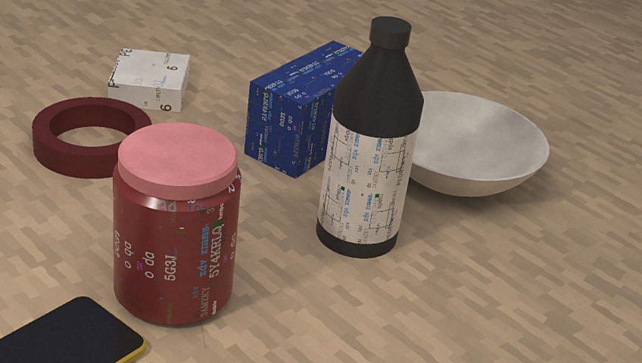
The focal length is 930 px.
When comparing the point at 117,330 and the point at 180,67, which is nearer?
the point at 117,330

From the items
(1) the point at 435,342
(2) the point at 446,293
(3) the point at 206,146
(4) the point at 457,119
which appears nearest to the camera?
(3) the point at 206,146

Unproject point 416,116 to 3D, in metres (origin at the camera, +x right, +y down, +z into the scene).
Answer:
(0.073, -0.050, 0.707)

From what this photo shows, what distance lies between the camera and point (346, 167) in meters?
0.723

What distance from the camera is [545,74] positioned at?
1.106m

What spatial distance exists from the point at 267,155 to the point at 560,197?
0.278 metres

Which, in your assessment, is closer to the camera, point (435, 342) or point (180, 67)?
point (435, 342)

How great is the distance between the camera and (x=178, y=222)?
615mm

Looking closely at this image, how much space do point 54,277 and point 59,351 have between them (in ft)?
0.290

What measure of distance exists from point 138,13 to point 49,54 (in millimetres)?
153

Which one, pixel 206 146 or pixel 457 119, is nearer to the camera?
pixel 206 146

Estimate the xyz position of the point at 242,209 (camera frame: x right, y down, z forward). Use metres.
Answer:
(-0.067, 0.024, 0.802)

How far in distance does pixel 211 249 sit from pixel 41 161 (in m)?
0.259

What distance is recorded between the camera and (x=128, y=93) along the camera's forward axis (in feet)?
3.008

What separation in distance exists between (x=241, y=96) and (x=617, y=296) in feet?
1.406

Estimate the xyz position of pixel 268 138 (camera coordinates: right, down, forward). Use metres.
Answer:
(-0.048, -0.039, 0.851)

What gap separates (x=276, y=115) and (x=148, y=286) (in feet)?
0.795

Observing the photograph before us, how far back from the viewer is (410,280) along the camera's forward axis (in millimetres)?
746

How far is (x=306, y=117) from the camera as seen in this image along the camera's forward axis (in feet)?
2.695

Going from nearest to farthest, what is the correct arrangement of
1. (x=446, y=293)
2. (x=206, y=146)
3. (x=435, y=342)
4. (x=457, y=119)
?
(x=206, y=146), (x=435, y=342), (x=446, y=293), (x=457, y=119)

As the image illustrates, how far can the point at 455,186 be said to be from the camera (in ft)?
2.668

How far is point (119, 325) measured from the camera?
0.653m

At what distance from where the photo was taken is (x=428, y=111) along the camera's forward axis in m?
0.931
